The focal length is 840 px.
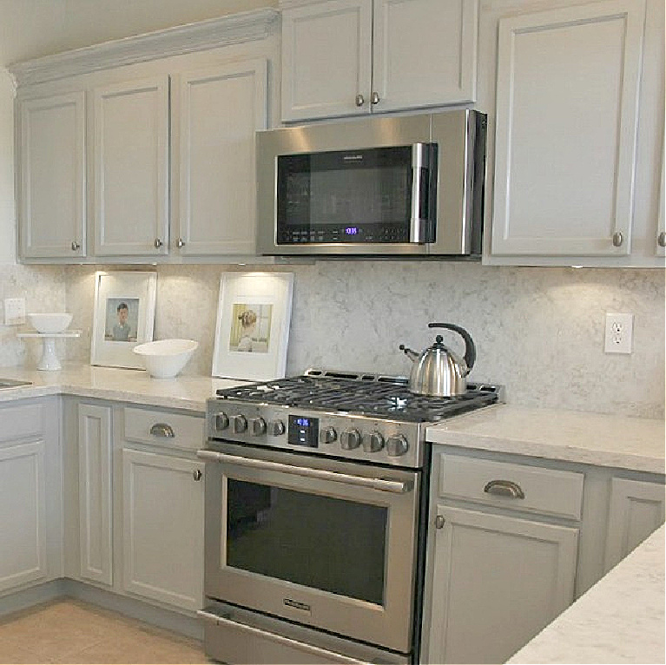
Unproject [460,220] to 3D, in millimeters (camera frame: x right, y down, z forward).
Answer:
(407, -356, 2670)

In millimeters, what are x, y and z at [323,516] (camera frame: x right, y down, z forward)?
(-30, 582, 2652)

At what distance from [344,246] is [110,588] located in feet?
5.50

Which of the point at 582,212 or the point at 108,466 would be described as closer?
the point at 582,212

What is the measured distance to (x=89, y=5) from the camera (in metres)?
4.14

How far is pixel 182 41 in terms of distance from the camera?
338cm

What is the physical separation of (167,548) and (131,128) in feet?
5.76

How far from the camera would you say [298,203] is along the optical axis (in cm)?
301

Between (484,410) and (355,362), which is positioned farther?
(355,362)

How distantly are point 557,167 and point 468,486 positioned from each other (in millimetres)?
999

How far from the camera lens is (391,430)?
2.48 metres

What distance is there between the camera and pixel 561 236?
255 cm

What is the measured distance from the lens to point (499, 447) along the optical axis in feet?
7.69

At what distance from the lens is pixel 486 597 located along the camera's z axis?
2414 mm

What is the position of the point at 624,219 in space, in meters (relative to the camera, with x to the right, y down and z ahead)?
(0.85, -0.33, 2.45)

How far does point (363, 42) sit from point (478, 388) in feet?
4.17

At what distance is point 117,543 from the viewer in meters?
3.30

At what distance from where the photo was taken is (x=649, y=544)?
4.78ft

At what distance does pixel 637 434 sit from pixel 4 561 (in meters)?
2.39

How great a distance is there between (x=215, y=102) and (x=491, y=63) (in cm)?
116

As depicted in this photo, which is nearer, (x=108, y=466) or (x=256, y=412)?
(x=256, y=412)
